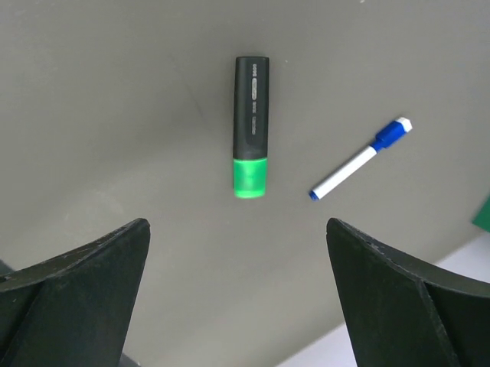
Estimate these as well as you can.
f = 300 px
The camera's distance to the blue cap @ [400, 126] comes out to 0.269 m.
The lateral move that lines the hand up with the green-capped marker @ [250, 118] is 0.008 m right.
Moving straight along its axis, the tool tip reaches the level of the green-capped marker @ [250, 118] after 0.096 m.
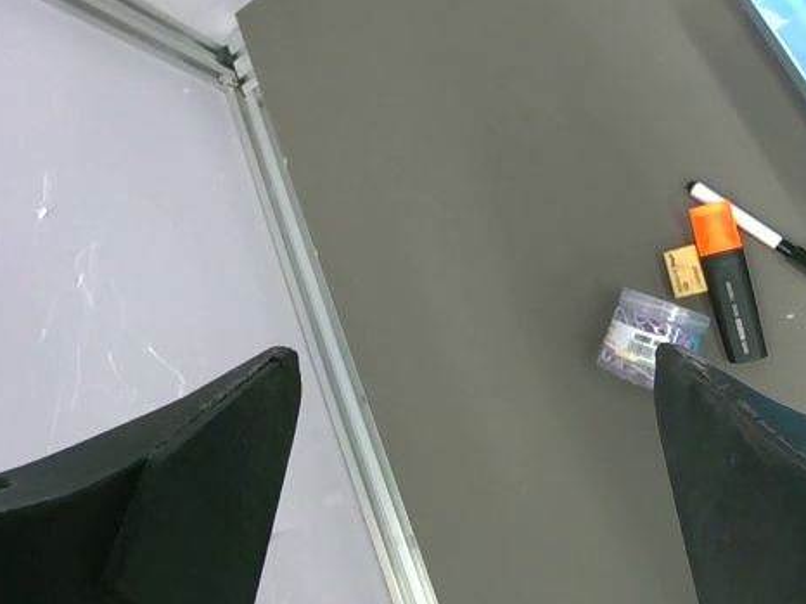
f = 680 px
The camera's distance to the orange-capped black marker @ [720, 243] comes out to 0.437 m.
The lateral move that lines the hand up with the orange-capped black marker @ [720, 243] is 0.160 m right.
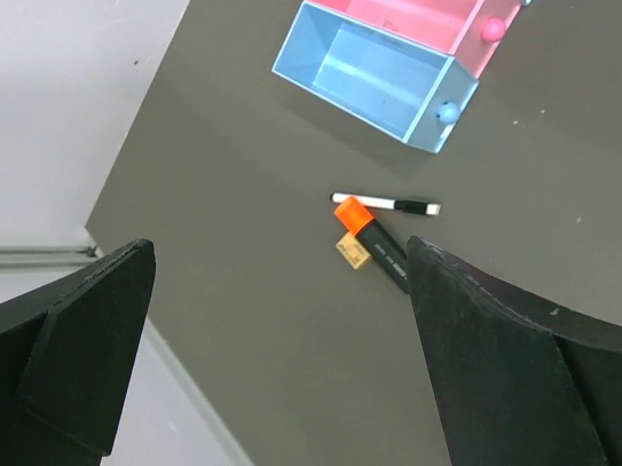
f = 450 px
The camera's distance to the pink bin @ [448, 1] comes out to 0.418 m.
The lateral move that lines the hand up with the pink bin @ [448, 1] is 0.159 m right.
